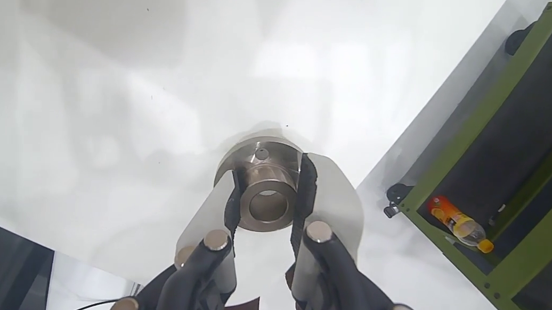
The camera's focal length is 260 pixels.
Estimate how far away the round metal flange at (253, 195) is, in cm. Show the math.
Physical span ~ 4.7 cm
Edges: (249, 229), (262, 136)
Span in pixels = sqrt((262 - 249)**2 + (229 - 136)**2) = 94 px
Depth = focal length * physical span / span in pixels = 260 * 4.7 / 94 = 13.0 cm
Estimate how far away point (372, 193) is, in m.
0.88
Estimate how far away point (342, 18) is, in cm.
11.6
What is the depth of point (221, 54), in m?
0.12
